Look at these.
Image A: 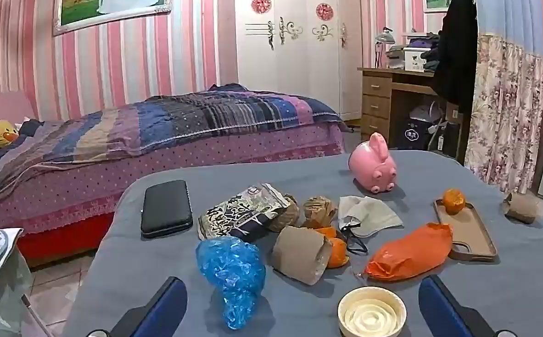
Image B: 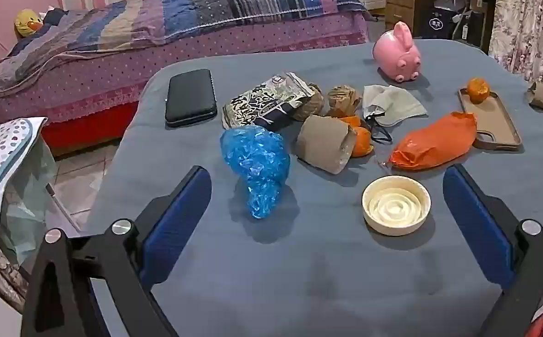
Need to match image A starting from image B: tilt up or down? up
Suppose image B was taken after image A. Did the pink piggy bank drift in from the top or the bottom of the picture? the bottom
